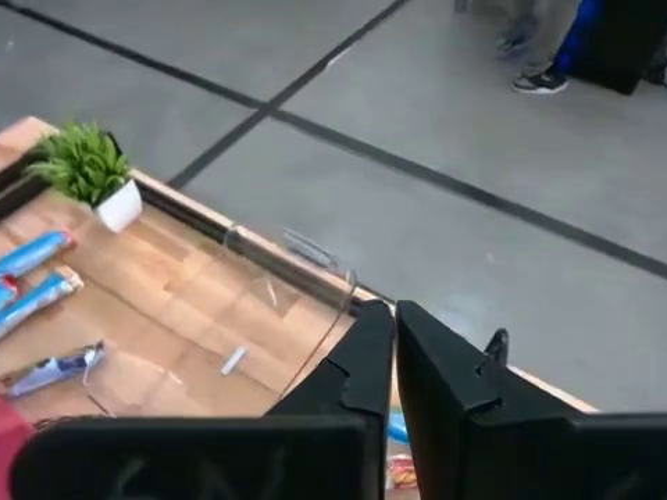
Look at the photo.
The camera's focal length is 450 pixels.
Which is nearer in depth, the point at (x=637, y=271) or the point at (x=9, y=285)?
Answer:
point at (x=9, y=285)
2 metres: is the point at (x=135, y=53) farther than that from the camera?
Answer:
Yep
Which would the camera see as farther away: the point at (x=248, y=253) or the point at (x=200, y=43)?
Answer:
point at (x=200, y=43)
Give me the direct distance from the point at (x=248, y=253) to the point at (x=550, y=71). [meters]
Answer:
2.44
